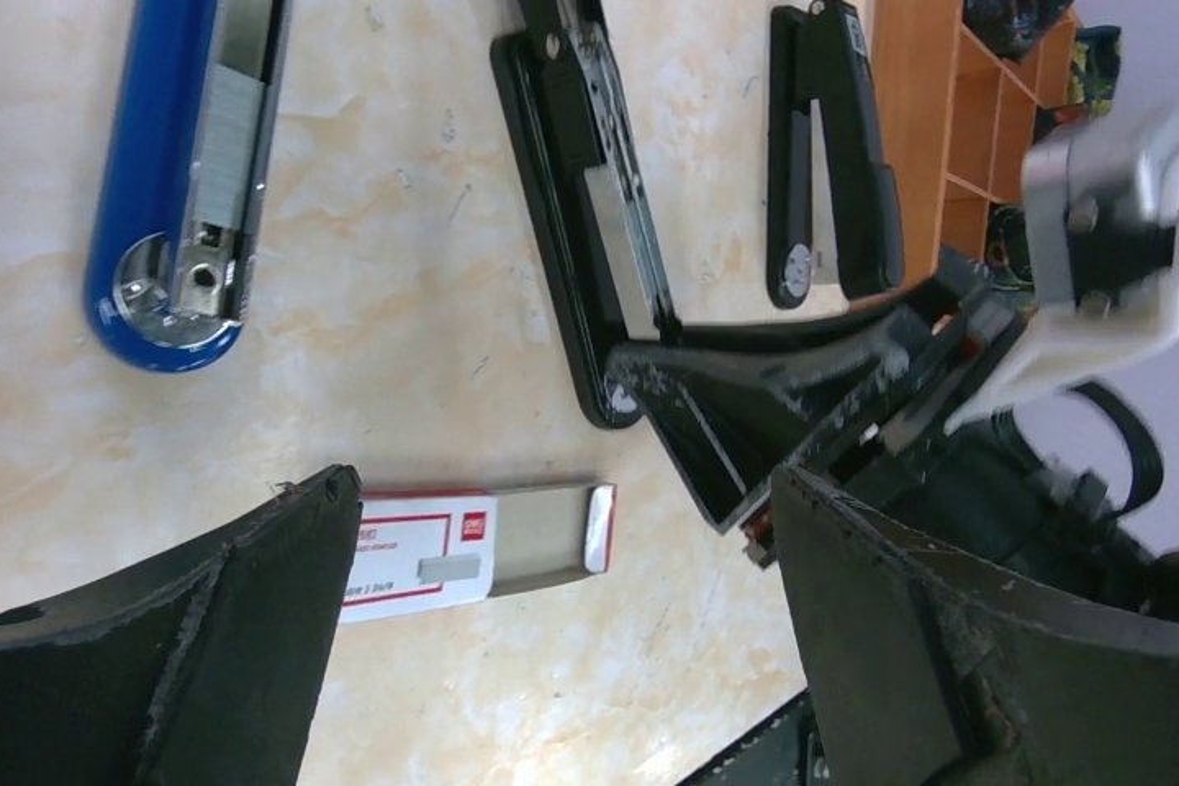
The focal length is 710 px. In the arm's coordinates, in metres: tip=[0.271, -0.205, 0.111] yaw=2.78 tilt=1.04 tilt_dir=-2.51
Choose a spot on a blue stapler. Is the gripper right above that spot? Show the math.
Blue stapler: pixel (172, 252)
Going straight down, the gripper lands at: (349, 439)
Offset right in the picture ~ -0.057 m
Offset up in the picture ~ 0.049 m
Picture right, in the arm's axes = (cos(yaw), sin(yaw)) = (cos(2.78), sin(2.78)) = (-0.935, 0.354)
Picture up, in the arm's axes = (-sin(yaw), cos(yaw)) = (-0.354, -0.935)
Move = offset right * picture right + offset up * picture up = -0.057 * (-0.935, 0.354) + 0.049 * (-0.354, -0.935) = (0.036, -0.066) m
New position = tip + move = (0.271, -0.205) + (0.036, -0.066) = (0.307, -0.271) m
Length of the move = sqrt(0.036**2 + (-0.066)**2) = 0.075 m
Lined up (within 0.02 m)? 0.075 >= 0.02, so no
